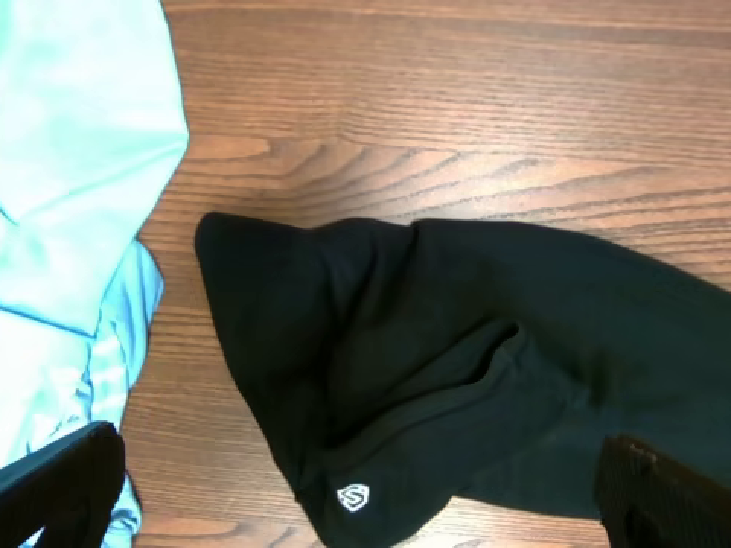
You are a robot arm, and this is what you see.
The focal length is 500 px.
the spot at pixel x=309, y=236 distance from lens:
34cm
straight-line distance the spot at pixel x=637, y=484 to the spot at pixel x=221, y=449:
34cm
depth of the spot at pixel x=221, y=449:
37cm
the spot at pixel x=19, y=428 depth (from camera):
34cm
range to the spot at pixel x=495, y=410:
34cm
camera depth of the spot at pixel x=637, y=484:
8cm
